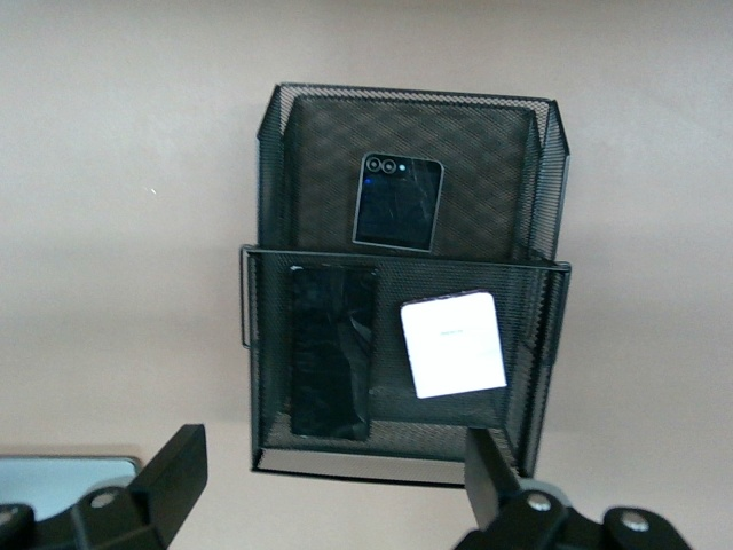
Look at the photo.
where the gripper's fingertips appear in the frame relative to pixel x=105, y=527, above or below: Above.
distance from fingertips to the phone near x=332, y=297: 222 millimeters.
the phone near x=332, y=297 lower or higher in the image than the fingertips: Higher.
